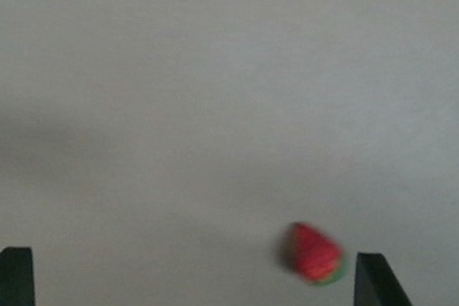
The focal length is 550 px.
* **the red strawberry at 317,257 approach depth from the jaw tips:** 16.0 centimeters
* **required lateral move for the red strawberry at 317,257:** Right
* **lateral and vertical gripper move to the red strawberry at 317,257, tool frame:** 6.3 centimeters to the right / 6.1 centimeters down
